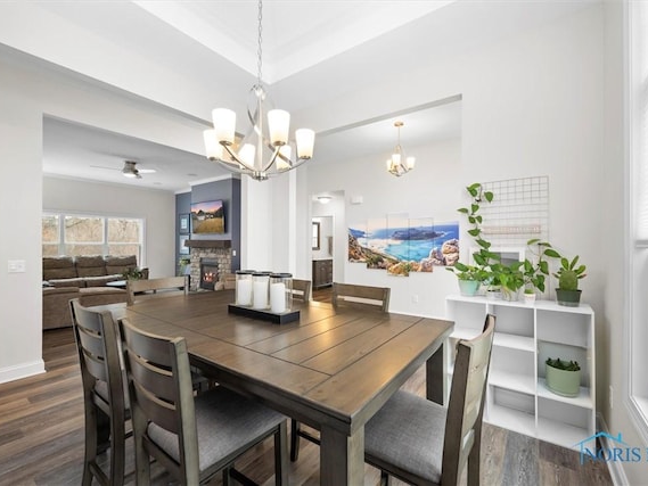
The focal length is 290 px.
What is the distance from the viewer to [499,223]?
7.07 ft

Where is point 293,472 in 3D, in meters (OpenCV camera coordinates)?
(-0.16, 1.24, 1.59)

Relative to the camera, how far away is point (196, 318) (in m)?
1.69

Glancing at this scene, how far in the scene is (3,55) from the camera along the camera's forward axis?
84.8 inches

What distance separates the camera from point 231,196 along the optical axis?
652 centimetres

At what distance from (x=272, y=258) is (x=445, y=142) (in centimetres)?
319

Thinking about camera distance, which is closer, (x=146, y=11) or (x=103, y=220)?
(x=146, y=11)

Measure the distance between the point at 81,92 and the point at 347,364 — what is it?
4.10 m

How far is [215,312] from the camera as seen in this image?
1826 millimetres

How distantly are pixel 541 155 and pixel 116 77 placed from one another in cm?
333

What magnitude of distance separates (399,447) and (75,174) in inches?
332

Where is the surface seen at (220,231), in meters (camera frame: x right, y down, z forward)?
(-2.33, -0.26, 6.74)

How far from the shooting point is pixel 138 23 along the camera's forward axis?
7.32 ft

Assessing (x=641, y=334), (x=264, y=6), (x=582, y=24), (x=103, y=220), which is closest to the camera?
(x=641, y=334)

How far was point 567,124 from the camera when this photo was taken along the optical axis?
1.91m

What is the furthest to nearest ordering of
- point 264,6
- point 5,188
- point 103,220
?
point 103,220, point 5,188, point 264,6

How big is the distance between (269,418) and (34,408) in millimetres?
2305

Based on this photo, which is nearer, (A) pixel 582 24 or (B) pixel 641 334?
(B) pixel 641 334

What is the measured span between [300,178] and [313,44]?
133 inches

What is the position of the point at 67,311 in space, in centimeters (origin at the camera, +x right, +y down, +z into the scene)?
(-368, 99, 439)

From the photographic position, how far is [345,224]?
5.61 metres

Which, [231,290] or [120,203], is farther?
[120,203]

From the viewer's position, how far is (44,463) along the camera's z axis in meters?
1.72
